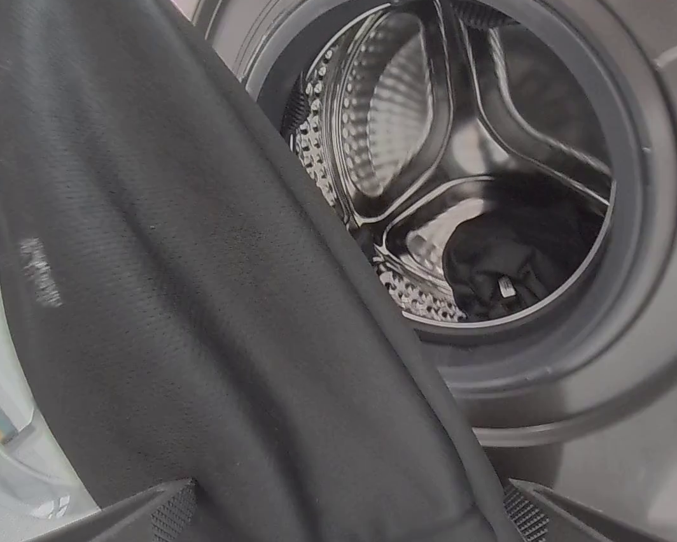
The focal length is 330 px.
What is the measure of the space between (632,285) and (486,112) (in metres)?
0.32

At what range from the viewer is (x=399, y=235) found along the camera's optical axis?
58.5 cm

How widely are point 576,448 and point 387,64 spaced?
1.753 feet

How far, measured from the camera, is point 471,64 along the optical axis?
1.252 feet

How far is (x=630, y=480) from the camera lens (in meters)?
0.19

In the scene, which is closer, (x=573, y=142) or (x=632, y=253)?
(x=632, y=253)

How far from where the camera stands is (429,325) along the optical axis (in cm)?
33.7

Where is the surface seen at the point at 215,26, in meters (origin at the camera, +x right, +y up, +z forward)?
(-0.099, 0.204, 0.233)

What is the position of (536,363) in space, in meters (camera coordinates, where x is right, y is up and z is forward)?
(0.146, -0.065, 0.214)

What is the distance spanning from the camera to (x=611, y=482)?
20.5cm

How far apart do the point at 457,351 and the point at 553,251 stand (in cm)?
13.9

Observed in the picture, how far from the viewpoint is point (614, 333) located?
17.3 cm

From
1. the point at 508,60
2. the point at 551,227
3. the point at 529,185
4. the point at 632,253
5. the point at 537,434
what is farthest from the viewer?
the point at 529,185

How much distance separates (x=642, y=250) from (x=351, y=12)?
0.757ft

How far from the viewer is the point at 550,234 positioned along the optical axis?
0.30 metres

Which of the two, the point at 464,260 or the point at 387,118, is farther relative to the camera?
the point at 387,118

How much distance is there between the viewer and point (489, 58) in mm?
368

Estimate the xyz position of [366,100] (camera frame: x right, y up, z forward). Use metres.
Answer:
(0.044, 0.270, 0.498)

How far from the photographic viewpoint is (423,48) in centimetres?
41.4

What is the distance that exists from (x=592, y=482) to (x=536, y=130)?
1.330 ft

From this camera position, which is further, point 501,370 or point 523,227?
point 523,227

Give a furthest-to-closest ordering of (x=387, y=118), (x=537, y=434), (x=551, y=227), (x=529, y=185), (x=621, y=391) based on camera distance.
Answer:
(x=387, y=118) → (x=529, y=185) → (x=551, y=227) → (x=537, y=434) → (x=621, y=391)

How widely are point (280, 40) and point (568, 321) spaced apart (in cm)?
27.6
